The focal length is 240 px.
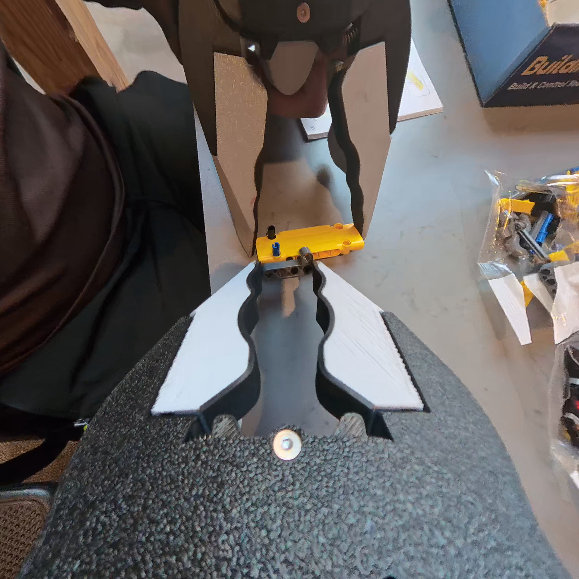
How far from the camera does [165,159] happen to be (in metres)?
0.305

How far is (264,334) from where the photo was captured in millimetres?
162

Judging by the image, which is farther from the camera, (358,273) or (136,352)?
(136,352)

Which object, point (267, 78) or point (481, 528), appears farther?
point (267, 78)

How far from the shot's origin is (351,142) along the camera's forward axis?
0.134 metres

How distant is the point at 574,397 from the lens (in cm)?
16.2

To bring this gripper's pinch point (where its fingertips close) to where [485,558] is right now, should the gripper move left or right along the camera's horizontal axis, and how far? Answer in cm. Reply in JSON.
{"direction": "right", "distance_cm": 3.1}

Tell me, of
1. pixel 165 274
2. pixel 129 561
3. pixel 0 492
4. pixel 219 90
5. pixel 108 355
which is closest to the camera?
pixel 129 561

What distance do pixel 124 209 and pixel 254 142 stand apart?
0.714 ft

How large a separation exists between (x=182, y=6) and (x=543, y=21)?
0.236m

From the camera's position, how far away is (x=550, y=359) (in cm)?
17.4

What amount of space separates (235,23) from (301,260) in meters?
0.110

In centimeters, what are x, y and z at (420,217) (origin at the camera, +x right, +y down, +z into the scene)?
(10.3, -5.6, 19.0)

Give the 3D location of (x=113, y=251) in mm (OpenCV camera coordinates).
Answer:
(-182, -39, 252)

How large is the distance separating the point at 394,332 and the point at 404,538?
0.186 feet

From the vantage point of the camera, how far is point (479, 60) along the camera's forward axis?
21.5 centimetres

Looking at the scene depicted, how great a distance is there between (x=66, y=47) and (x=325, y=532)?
3.590 ft

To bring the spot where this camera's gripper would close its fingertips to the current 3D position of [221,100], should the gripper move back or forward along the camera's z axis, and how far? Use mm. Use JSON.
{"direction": "back", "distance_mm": 38}

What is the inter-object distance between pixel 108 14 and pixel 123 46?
187mm

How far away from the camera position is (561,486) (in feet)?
0.515

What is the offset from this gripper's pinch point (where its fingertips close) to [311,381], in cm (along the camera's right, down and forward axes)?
(1.5, 7.4, 0.6)

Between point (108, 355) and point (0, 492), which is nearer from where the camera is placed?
point (0, 492)

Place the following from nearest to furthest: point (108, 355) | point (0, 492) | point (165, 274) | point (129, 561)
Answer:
point (129, 561) → point (0, 492) → point (108, 355) → point (165, 274)

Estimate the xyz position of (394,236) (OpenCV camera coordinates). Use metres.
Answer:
(0.080, -0.040, 0.185)

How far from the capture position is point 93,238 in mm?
235

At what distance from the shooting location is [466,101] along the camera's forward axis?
21.7 cm

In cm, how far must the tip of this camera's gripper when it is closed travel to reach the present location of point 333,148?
9.9
